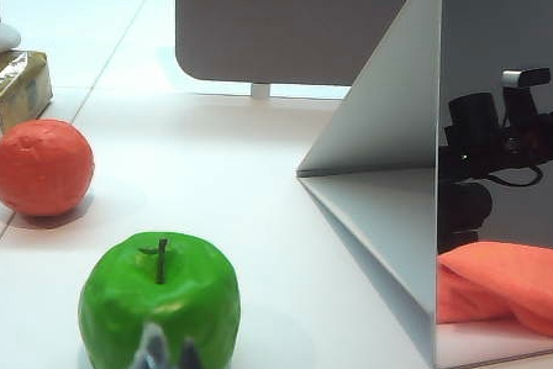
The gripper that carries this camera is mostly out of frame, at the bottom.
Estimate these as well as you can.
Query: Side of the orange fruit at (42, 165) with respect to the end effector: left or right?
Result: left
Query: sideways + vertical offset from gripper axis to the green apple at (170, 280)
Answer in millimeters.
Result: left by 18 mm and down by 112 mm
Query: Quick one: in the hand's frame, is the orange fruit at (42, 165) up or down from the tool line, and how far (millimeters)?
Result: down by 126 mm
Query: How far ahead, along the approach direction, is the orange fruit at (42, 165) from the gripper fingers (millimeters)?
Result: about 263 mm
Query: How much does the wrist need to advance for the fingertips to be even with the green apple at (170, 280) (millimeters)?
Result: about 137 mm
